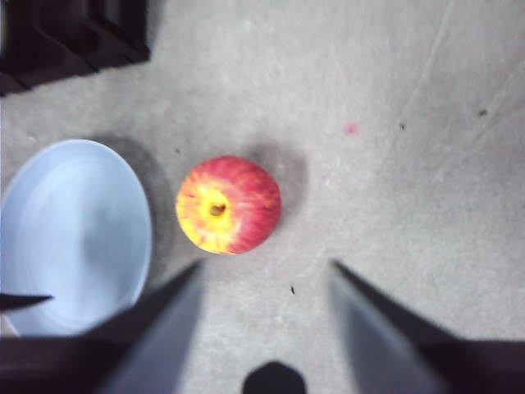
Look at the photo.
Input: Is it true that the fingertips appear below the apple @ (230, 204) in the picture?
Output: Yes.
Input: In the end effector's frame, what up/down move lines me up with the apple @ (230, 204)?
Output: Down 0.024 m.
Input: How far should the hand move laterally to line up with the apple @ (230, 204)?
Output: Left 0.026 m.
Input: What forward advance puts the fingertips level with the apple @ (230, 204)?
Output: 0.116 m.
